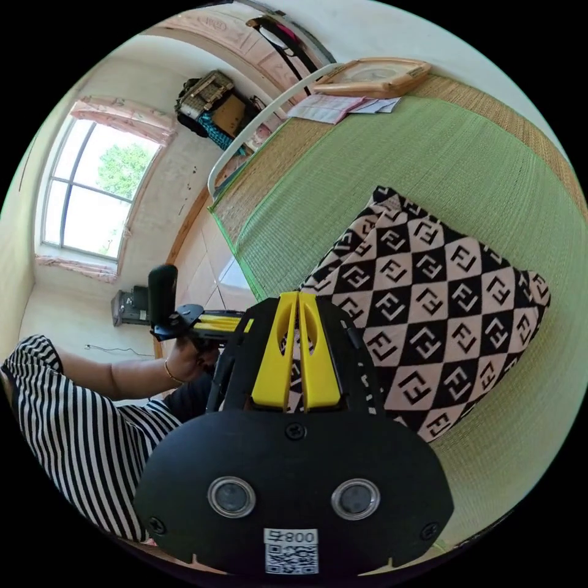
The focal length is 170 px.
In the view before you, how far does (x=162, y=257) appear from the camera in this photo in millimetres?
2681

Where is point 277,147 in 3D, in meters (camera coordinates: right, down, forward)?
(-0.087, -0.670, 0.579)

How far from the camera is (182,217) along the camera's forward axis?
2428mm

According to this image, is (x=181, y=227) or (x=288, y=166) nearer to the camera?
(x=288, y=166)

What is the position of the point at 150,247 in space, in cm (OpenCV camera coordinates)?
(-270.8, -97.1, 241.0)

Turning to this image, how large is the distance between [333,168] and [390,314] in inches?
17.08

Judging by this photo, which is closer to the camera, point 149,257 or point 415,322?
point 415,322

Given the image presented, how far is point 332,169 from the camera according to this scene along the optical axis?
15.88 inches

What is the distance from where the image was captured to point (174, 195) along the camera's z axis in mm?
2103

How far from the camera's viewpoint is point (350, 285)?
0.261 meters

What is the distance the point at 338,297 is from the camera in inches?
10.49

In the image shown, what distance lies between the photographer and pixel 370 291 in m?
0.245

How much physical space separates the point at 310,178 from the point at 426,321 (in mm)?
482

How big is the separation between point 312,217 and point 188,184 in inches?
117.80

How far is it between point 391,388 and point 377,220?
0.263 m

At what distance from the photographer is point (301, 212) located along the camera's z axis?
433 millimetres

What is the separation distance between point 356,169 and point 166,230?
10.976 feet

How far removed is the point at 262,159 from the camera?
2.034 ft

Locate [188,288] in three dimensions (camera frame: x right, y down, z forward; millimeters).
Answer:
(-1566, -168, 2211)

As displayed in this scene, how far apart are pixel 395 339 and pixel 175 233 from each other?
3540 mm

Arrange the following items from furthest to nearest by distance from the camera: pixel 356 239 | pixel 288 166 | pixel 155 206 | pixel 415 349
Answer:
pixel 155 206 → pixel 288 166 → pixel 356 239 → pixel 415 349

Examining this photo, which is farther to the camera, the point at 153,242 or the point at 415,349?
the point at 153,242

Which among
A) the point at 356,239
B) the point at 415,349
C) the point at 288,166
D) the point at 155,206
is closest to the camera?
the point at 415,349
